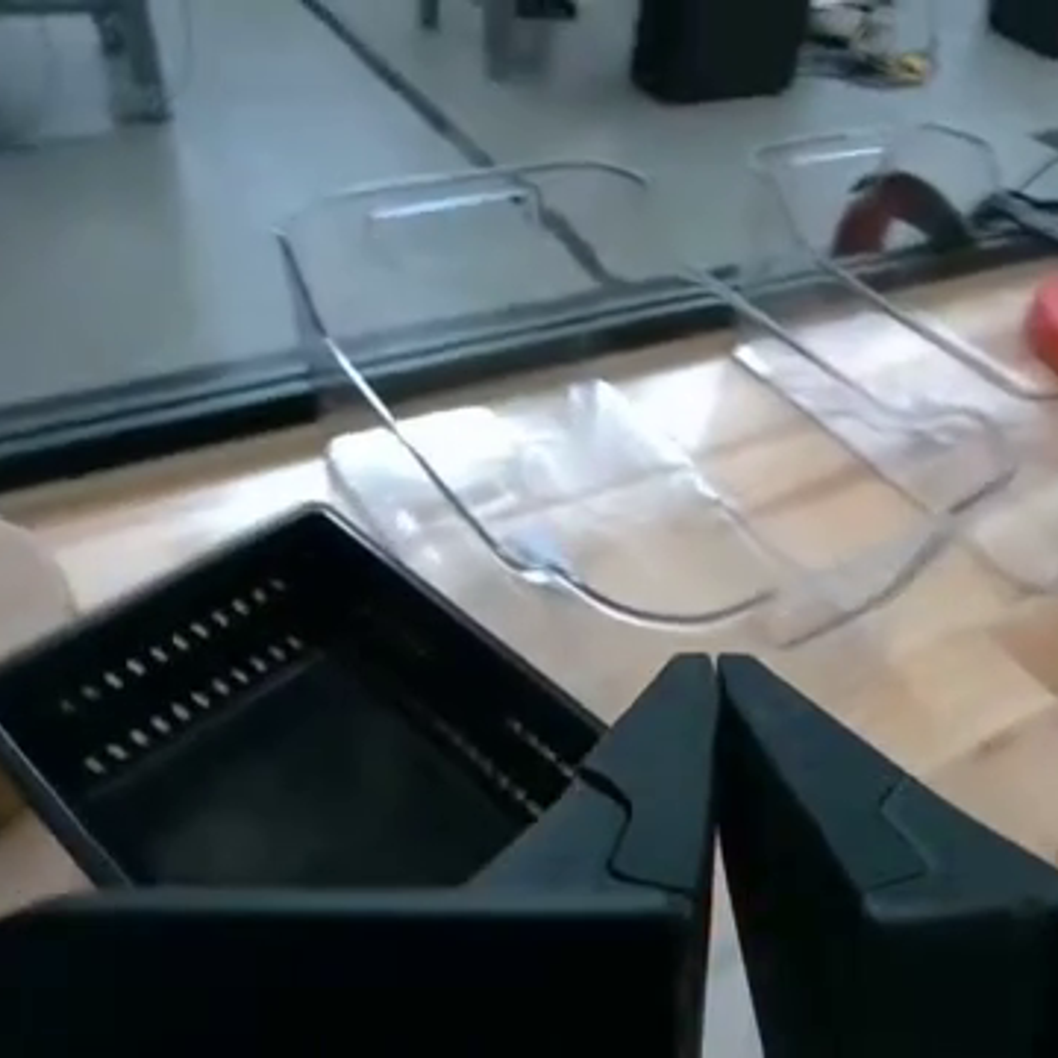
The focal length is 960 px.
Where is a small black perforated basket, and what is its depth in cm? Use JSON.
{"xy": [274, 730], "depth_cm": 29.7}
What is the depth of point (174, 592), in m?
0.277
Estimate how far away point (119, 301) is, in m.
1.934
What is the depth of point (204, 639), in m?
0.291
